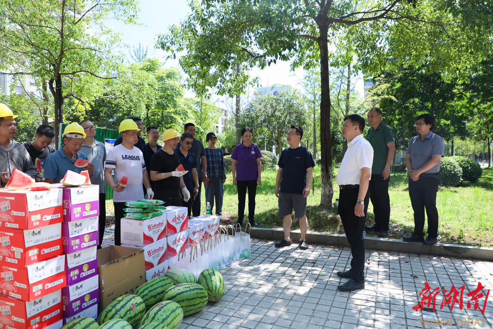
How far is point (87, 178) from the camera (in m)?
3.273
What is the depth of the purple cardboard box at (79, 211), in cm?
301.8
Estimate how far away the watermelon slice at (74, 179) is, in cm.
304.7
